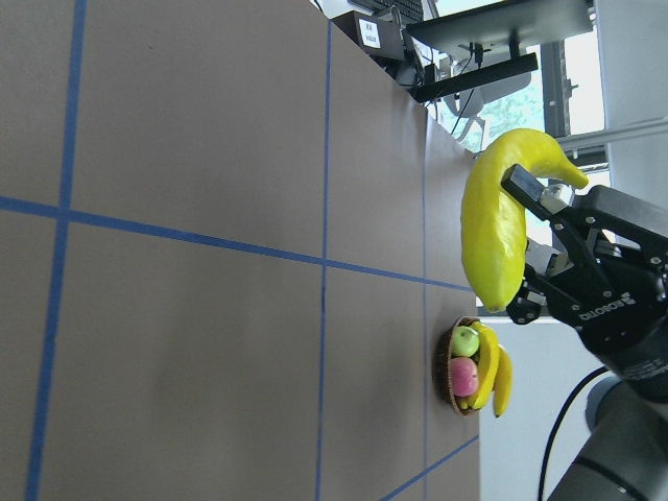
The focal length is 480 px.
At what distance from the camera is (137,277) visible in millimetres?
458

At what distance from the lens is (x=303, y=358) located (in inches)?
26.46

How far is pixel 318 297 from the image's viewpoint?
2.341ft

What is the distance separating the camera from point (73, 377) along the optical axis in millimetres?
401

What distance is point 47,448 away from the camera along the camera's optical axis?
1.246ft

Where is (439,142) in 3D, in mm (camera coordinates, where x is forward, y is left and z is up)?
(1203, -263, 273)

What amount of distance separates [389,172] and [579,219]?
66.3 centimetres

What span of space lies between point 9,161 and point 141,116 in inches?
5.32

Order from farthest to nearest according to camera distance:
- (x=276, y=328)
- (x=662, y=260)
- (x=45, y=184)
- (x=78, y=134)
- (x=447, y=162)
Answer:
(x=447, y=162), (x=276, y=328), (x=78, y=134), (x=45, y=184), (x=662, y=260)

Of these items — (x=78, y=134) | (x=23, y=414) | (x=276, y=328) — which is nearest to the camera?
(x=23, y=414)

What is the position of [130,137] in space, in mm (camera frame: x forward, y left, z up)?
(462, 194, 110)

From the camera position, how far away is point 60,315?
395 mm

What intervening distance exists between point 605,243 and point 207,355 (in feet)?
1.299

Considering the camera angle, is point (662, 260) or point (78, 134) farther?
point (78, 134)

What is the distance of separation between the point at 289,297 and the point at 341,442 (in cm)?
25.6

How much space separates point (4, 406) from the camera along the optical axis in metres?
0.356

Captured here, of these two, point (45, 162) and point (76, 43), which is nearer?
point (45, 162)

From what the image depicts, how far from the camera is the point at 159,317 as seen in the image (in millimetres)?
475

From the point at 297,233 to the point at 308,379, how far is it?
0.673 feet

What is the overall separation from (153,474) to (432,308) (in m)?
0.751

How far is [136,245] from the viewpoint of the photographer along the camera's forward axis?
0.459 meters

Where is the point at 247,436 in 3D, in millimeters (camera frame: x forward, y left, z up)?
(571, 101, -217)

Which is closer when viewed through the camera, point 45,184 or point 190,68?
point 45,184
